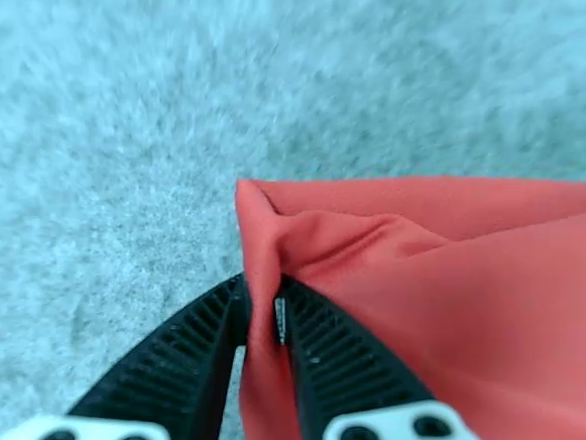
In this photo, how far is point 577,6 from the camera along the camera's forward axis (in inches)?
6.60

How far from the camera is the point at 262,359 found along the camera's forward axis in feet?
0.397

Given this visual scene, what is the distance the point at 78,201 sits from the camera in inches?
5.57

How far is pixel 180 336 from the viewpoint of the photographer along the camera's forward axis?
0.327ft

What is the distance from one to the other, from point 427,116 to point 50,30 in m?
0.124

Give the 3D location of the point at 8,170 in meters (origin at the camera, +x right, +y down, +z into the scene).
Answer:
(-0.086, -0.015, 0.137)

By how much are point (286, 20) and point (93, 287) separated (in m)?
0.106

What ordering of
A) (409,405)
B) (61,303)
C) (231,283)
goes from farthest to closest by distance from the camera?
1. (61,303)
2. (231,283)
3. (409,405)

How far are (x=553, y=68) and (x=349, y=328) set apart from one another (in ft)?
0.429

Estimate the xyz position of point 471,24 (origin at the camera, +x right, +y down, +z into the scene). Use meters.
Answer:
(0.062, -0.068, 0.160)

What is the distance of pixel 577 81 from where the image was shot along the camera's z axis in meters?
0.171

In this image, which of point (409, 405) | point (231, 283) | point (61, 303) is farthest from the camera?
point (61, 303)

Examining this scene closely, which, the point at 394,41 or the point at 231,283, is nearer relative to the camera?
the point at 231,283

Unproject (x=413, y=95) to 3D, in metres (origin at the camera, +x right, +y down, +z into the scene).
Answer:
(0.041, -0.043, 0.159)

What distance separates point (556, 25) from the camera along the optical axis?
0.546ft

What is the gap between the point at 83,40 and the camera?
13.6 cm

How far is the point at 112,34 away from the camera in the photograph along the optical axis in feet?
0.452

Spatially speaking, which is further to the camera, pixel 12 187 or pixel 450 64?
pixel 450 64

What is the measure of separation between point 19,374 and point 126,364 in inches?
3.16

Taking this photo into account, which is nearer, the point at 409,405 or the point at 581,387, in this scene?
the point at 409,405

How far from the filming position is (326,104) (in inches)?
6.04

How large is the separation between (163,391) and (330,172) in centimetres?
9.4

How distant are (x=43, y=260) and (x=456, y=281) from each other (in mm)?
125
